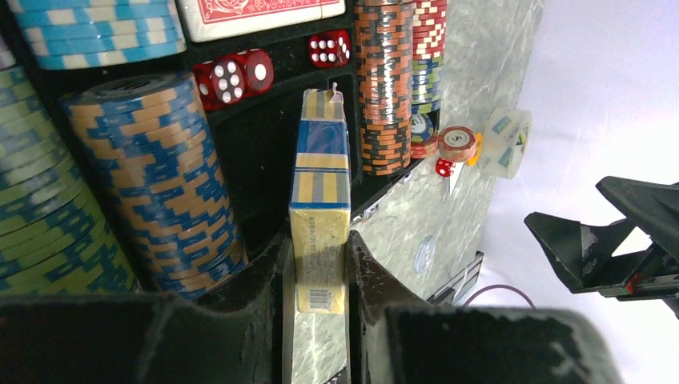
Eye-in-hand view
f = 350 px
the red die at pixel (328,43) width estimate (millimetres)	23
